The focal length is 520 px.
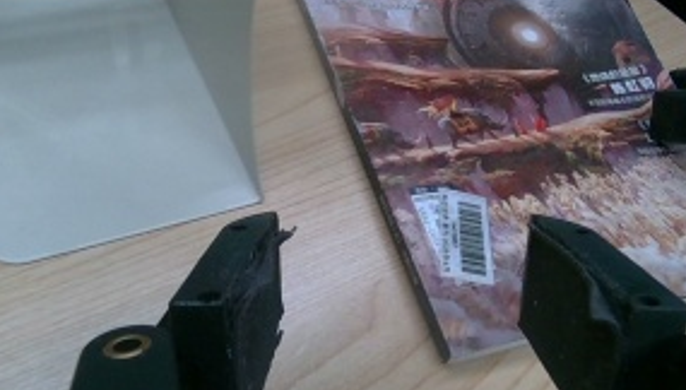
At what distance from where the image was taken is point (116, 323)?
15.0 cm

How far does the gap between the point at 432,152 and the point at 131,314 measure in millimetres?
126

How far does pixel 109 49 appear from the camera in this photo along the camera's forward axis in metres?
0.216

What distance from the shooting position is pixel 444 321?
0.166 m

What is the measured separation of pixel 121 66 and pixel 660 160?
0.800ft

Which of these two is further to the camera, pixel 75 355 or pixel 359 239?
pixel 359 239

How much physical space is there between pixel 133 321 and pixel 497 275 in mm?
118

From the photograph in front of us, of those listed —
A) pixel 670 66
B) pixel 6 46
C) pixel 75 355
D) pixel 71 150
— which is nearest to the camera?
pixel 75 355

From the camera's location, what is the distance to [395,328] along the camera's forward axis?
0.169 m

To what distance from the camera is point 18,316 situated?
145 mm

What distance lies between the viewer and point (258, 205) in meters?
0.187

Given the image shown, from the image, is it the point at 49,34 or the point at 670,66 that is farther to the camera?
the point at 670,66

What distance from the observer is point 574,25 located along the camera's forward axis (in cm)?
29.1

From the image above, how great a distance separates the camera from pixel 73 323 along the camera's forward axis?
0.482ft

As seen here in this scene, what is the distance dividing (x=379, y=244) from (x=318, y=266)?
0.99 inches

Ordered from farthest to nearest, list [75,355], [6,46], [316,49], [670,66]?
[670,66]
[316,49]
[6,46]
[75,355]

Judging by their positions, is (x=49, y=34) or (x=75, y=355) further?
(x=49, y=34)

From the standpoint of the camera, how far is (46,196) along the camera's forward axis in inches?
6.67

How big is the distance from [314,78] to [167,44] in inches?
2.50

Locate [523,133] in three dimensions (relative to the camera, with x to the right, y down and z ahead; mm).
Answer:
(81, -27, 233)

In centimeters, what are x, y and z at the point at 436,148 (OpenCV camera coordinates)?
(3.8, -1.9, 21.4)

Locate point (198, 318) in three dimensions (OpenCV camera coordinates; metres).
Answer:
(-0.019, 0.016, 0.067)

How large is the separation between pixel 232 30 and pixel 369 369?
0.118 m
